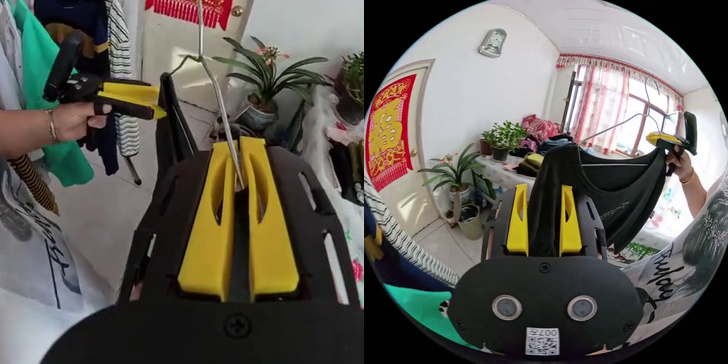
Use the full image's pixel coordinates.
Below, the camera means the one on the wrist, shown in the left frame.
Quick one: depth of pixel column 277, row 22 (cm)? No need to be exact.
About 99 cm from the camera.
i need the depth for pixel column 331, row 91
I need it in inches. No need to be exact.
Roughly 39 in.
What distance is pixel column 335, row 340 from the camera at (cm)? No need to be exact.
4 cm.
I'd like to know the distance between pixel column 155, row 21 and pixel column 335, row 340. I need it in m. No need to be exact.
Estimated: 1.65 m.
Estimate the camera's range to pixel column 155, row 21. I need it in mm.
That's 1290 mm.
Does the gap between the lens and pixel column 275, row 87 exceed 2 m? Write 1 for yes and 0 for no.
0
